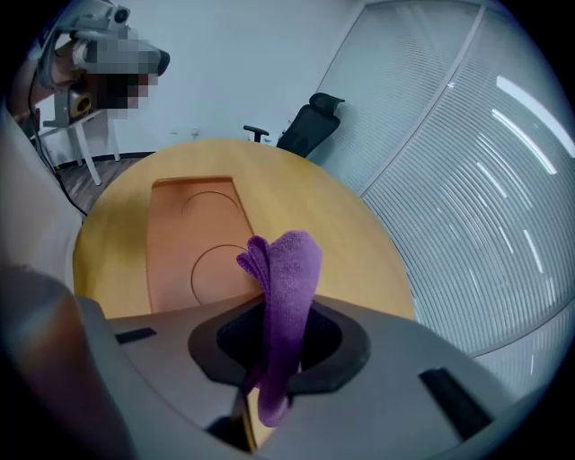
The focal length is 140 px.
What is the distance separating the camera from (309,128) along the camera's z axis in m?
0.992

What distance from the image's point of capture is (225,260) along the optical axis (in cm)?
15.9

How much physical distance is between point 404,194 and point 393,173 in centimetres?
13.6

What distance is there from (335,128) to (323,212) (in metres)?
0.790

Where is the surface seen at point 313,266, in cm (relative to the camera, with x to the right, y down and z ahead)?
(1.9, 2.9, 9.6)

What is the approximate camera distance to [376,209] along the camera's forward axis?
2.401 ft

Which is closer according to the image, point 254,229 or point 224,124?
point 254,229

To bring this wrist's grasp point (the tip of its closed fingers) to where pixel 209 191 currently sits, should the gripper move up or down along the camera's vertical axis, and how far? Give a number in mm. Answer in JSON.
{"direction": "up", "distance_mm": 114}

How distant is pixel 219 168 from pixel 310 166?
1.519 feet

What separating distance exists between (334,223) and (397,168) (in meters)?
0.580

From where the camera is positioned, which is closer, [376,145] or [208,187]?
[208,187]

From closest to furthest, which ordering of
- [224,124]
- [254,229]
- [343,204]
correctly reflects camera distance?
1. [254,229]
2. [343,204]
3. [224,124]

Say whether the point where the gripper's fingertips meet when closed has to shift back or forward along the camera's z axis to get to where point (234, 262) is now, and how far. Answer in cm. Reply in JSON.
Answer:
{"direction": "forward", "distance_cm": 5.5}

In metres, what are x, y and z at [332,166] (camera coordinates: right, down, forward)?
(0.387, -0.513, 1.062)

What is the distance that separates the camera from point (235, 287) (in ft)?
0.475

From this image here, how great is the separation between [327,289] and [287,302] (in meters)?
0.231

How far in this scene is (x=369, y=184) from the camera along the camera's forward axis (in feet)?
2.472

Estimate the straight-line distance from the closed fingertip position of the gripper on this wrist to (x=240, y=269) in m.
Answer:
0.073

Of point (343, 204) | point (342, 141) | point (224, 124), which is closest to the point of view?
point (343, 204)

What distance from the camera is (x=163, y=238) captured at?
13.8 cm

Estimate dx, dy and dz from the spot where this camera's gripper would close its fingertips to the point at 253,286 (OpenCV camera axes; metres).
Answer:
(-0.033, 0.018, 0.047)

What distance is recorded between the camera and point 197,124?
4.007 feet

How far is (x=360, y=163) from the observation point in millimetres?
825

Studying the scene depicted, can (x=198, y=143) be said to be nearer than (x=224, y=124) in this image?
Yes

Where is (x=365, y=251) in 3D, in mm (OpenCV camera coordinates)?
(260, 80, 413)

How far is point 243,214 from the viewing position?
21.2cm

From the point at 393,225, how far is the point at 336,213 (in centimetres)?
44.8
